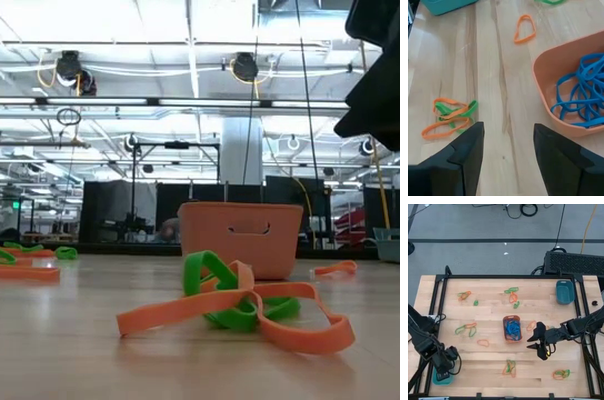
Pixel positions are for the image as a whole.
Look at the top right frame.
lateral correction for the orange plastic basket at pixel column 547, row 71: Right.
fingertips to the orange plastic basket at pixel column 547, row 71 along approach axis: 13.3 cm.
